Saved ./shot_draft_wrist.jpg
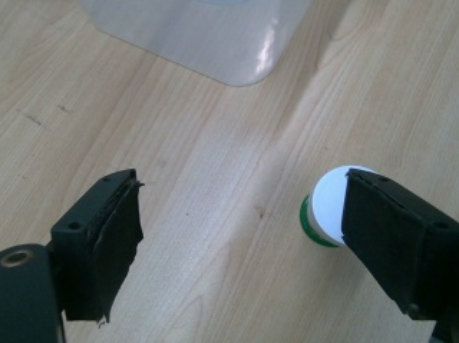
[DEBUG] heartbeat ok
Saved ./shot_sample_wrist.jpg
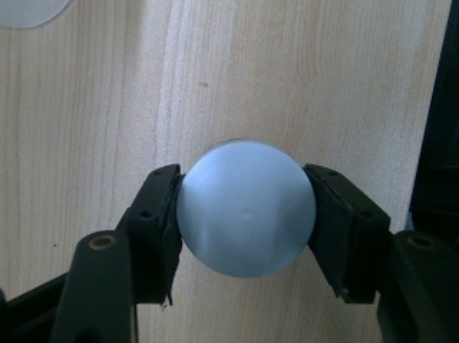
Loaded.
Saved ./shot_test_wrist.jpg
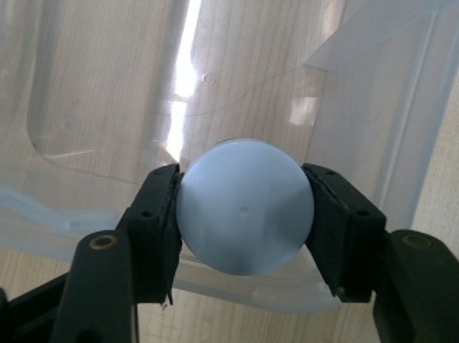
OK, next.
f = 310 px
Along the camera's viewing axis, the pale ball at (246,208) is 8.5 cm out.
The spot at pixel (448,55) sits 18.6 cm from the camera.
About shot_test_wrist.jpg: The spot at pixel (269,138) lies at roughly 18.9 cm from the camera.
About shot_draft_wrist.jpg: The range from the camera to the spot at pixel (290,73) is 23.5 cm.
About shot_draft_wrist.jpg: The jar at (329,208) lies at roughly 15.6 cm from the camera.
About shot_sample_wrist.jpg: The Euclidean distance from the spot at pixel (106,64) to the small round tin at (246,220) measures 9.9 cm.
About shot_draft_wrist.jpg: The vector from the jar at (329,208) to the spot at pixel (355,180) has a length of 6.2 cm.
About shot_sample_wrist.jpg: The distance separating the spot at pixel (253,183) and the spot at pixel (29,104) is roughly 11.7 cm.
